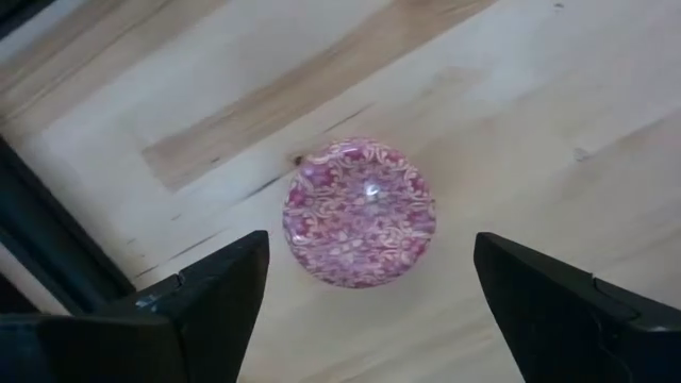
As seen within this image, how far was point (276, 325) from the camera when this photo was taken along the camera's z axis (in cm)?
20.2

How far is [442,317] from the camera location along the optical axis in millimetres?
202

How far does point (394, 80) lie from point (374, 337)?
146 millimetres

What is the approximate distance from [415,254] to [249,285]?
79mm

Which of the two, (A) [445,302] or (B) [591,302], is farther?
(A) [445,302]

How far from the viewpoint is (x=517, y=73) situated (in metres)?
0.16

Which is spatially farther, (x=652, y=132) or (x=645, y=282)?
(x=645, y=282)

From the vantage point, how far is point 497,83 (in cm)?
16.3

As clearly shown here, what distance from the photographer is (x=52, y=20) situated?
0.15 m

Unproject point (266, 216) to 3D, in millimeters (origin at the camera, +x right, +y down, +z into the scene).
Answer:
(-41, 11, 183)

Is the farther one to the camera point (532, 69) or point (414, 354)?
point (414, 354)

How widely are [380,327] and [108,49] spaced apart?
200 millimetres

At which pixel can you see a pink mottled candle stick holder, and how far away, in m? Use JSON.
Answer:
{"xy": [361, 213], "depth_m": 0.140}

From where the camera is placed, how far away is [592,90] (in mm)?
165

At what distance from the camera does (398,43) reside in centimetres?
15.8

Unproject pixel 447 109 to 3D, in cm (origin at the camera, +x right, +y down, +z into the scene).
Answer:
(5.1, -4.2, 16.7)

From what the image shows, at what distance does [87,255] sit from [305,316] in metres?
0.12

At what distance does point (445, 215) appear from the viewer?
0.601 ft
